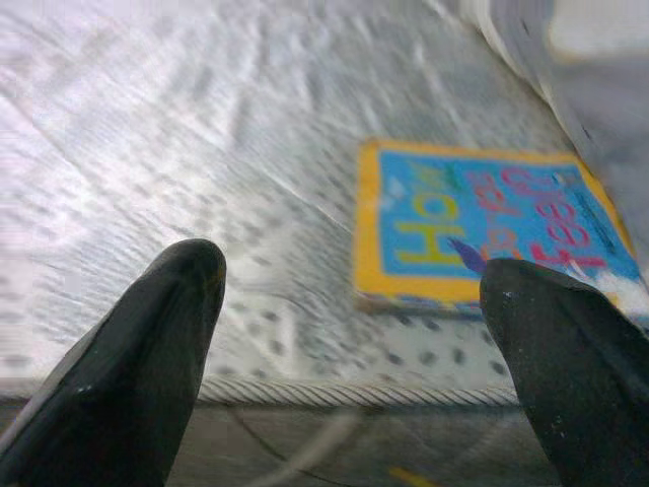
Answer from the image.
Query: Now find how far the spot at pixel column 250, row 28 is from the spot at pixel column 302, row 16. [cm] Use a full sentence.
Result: Going straight from the spot at pixel column 302, row 16 to the spot at pixel column 250, row 28 covers 8.3 cm.
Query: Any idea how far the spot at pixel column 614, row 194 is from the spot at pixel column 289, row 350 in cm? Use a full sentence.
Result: Measured point to point, the spot at pixel column 614, row 194 and the spot at pixel column 289, row 350 are 24.9 cm apart.
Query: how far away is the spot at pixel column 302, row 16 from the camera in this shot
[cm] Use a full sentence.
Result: From the look of it, the spot at pixel column 302, row 16 is 57.7 cm from the camera.
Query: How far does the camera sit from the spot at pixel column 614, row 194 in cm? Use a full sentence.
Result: The z-distance from the camera to the spot at pixel column 614, row 194 is 28.6 cm.
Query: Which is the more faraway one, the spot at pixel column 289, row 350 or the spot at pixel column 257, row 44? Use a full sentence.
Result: Checking the spot at pixel column 289, row 350 against the spot at pixel column 257, row 44, the farther from the camera turns out to be the spot at pixel column 257, row 44.
